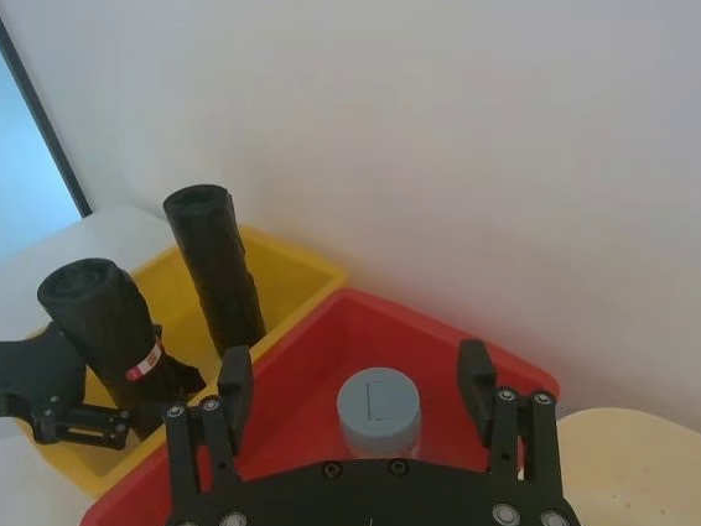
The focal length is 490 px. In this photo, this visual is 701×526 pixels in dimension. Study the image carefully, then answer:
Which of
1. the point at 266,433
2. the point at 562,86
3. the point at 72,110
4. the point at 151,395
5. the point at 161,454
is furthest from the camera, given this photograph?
the point at 72,110

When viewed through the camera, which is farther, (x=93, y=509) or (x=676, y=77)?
(x=93, y=509)

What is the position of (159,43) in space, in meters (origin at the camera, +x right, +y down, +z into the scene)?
(-0.189, -0.217, 0.473)

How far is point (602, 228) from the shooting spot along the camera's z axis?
0.282 metres

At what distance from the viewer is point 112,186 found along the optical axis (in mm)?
755

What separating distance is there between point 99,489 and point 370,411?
6.41 inches

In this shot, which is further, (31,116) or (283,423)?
(31,116)

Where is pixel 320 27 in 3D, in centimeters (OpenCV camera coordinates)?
(-2.1, -16.5, 34.0)

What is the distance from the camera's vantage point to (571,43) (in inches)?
9.63

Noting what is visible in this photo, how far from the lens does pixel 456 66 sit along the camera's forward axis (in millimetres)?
291

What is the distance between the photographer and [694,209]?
0.806 ft

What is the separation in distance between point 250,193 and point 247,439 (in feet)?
0.848

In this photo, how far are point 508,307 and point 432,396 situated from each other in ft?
0.285

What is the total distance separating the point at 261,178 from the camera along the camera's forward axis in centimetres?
47.9

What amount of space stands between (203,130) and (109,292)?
27.9 cm

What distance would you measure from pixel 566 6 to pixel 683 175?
0.100 metres

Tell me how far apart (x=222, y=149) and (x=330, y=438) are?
12.01 inches

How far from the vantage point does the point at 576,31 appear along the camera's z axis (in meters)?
0.241

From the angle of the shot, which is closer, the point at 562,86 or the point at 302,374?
the point at 562,86

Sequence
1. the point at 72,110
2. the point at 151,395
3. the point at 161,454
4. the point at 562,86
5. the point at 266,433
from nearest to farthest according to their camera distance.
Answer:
1. the point at 562,86
2. the point at 161,454
3. the point at 151,395
4. the point at 266,433
5. the point at 72,110

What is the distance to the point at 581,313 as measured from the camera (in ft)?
1.057

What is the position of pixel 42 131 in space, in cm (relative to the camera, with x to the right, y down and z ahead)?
(-50.8, -21.7, 78.2)

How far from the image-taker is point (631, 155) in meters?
0.253
